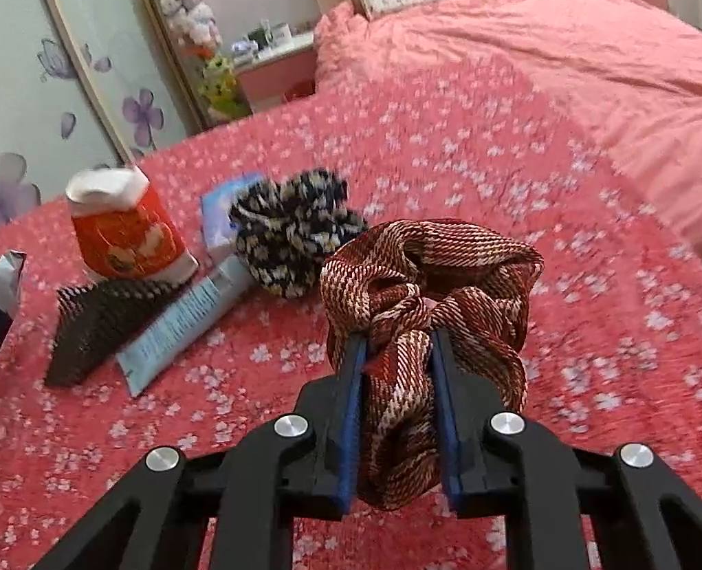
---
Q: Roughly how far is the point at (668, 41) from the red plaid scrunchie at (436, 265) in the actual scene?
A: 140.5cm
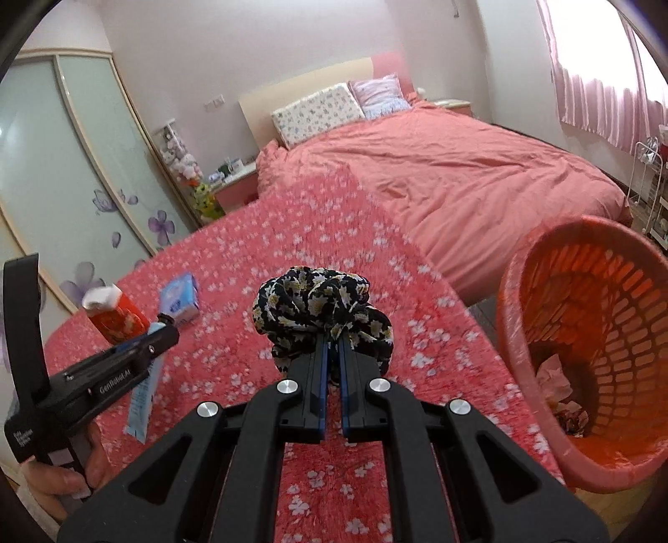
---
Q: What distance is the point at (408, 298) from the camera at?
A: 18.8cm
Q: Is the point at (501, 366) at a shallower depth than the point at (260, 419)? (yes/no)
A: no
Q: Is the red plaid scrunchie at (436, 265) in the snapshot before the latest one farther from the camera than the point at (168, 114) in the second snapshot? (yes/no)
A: no
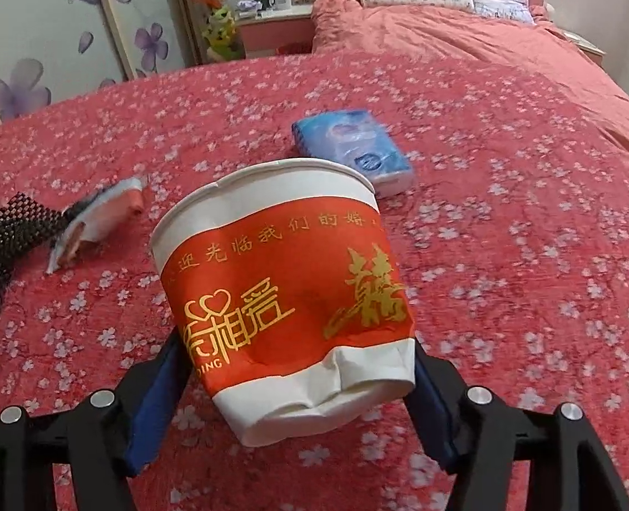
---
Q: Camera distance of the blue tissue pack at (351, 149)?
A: 19.0cm
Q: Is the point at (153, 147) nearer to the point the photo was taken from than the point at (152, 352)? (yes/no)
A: no
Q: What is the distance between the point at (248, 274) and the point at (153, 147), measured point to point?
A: 20.9cm
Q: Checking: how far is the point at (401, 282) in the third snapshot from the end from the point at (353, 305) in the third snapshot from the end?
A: 1.7cm
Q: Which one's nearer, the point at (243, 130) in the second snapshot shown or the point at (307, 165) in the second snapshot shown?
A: the point at (307, 165) in the second snapshot shown
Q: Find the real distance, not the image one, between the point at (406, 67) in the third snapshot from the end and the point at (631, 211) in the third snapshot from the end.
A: 107.6cm
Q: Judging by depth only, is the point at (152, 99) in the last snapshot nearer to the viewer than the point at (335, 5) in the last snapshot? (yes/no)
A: yes
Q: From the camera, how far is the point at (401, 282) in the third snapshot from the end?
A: 12.1cm
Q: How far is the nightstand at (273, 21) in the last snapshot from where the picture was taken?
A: 149.4cm
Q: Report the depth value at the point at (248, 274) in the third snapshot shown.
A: 9.1cm
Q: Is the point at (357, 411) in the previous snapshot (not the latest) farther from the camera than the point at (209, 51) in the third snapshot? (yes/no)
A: no
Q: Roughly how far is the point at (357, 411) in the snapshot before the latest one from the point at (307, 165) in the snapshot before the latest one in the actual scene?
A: 137.7cm
